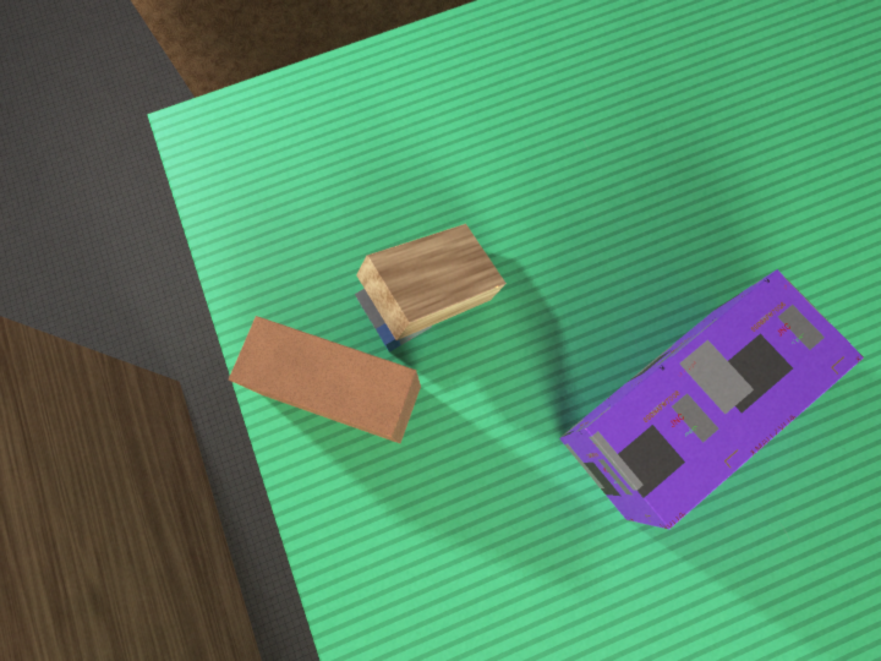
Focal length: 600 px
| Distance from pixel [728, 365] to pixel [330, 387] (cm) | 26.2 cm |
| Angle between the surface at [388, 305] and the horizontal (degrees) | 62 deg |
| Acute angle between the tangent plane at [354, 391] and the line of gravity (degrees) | 90 deg |
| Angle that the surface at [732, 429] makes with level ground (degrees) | 0 deg |
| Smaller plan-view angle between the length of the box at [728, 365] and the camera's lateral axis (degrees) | 38 deg |
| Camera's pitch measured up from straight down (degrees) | 14 deg |
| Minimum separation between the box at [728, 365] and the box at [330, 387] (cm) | 11.6 cm |
